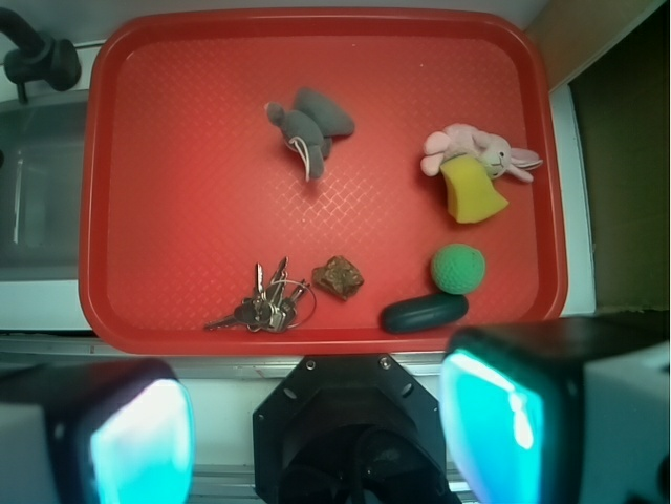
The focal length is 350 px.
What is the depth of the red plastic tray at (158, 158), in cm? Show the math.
Real size ≈ 42.2 cm
Opposite edges: (83, 182), (558, 182)
Size in pixels = 558 − 83 = 475 px
Depth = focal length × real size ÷ size in pixels = 350 × 42.2 ÷ 475 = 31.1 cm
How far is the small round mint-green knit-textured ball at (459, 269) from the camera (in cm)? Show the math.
Real size ≈ 4.2 cm
Opposite edges: (431, 269), (485, 269)
Size in pixels = 485 − 431 = 54 px
Depth = focal length × real size ÷ size in pixels = 350 × 4.2 ÷ 54 = 27.2 cm
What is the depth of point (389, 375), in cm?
27.9
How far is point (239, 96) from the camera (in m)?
0.32
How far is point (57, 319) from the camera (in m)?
0.31
